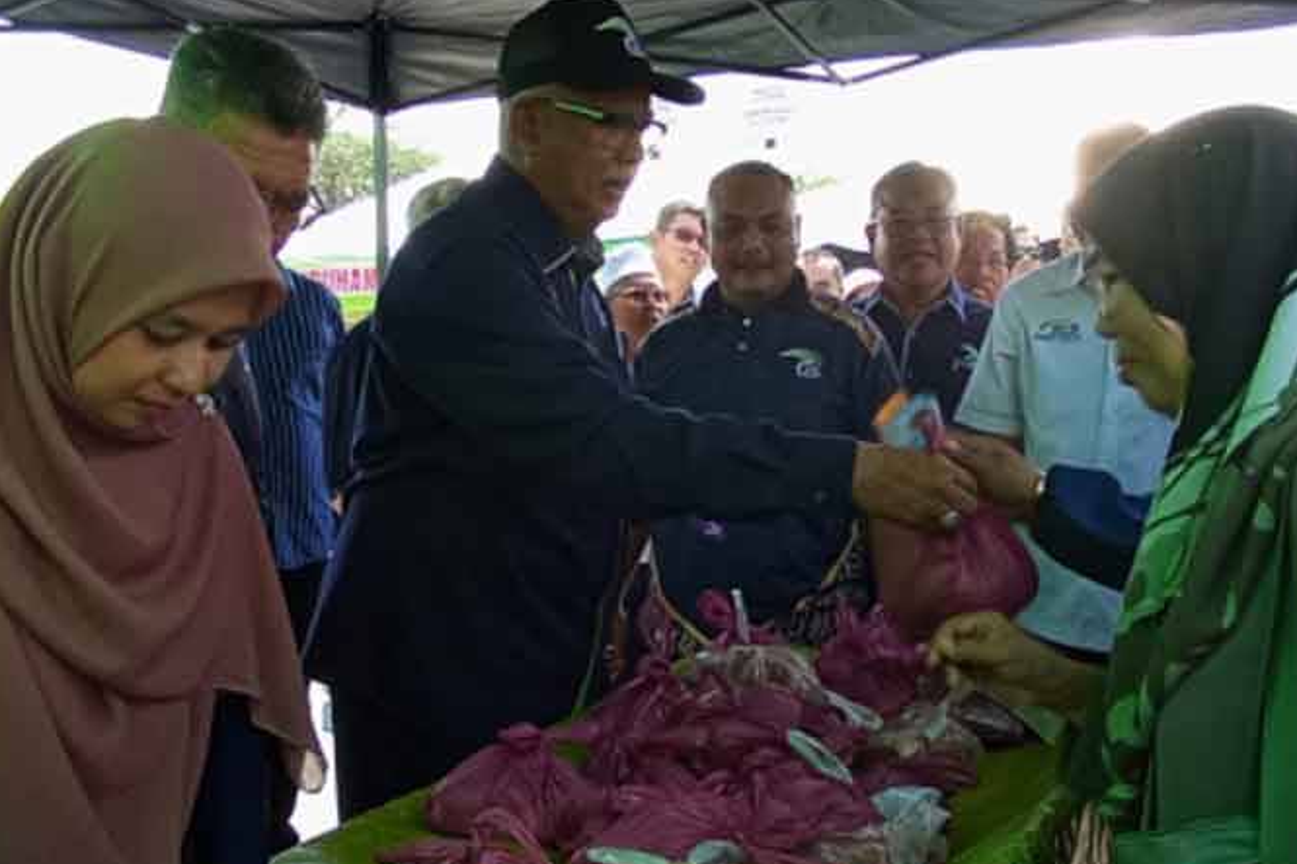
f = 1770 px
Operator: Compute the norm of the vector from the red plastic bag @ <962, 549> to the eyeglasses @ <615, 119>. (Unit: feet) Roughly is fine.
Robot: 2 feet.
